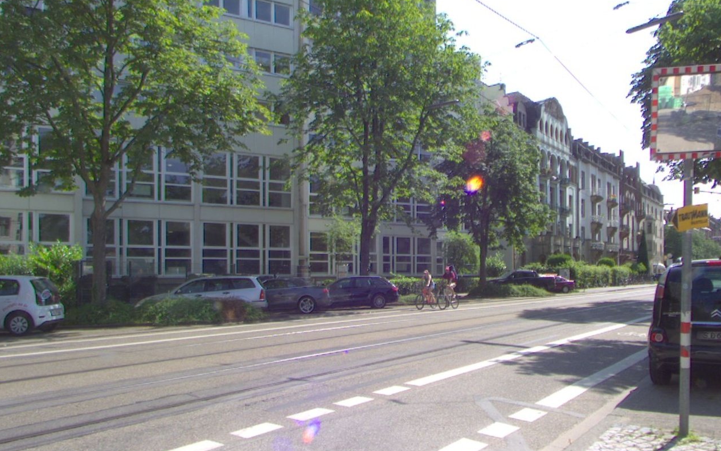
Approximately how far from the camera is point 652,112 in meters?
4.32

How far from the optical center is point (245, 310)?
17992 mm

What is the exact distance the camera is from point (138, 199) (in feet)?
96.4

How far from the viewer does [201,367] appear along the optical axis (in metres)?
8.54

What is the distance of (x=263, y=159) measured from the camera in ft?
106

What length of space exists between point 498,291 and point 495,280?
7.74 feet

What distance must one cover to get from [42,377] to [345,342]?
5520 mm

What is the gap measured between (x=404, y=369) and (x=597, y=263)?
210ft

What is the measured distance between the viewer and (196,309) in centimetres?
1709

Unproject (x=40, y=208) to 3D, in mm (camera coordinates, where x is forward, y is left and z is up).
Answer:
(26016, 14311, 701)

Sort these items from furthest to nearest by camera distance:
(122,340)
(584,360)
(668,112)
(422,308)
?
(422,308)
(122,340)
(584,360)
(668,112)

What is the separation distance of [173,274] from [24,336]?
1639 centimetres

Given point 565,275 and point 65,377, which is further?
point 565,275

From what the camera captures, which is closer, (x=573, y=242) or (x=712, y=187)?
(x=712, y=187)

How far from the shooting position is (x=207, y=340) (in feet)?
39.4

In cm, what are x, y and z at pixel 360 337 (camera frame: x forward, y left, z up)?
(1230, 0, -239)

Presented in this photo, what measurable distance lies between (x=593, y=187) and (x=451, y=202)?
48348 millimetres

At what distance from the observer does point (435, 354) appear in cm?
974

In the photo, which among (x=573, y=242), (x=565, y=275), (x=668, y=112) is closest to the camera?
(x=668, y=112)

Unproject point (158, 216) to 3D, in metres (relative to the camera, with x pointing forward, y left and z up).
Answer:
(29.67, 10.45, 0.39)

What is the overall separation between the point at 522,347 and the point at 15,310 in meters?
12.3

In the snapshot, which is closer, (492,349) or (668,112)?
(668,112)

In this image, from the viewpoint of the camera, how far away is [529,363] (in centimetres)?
877
